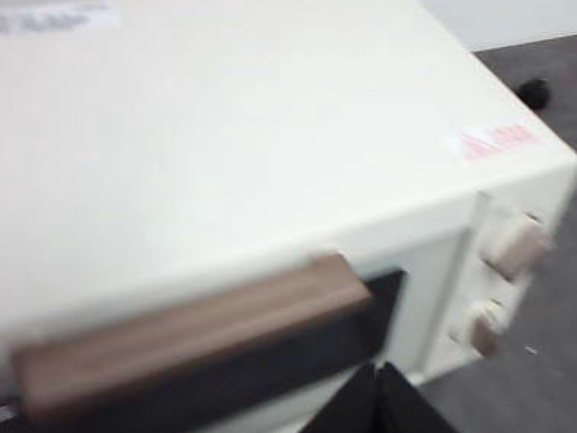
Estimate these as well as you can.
### depth check: the point at 539,96 beyond the point at 17,67? Write 1 for yes and 0 for no.
1

### what depth is the point at 302,196 at
30.2 cm

### Is the point at 397,155 nearer to the camera than the point at 50,282, or the other way round?
the point at 50,282

### Range to the point at 299,79?
36.6 cm

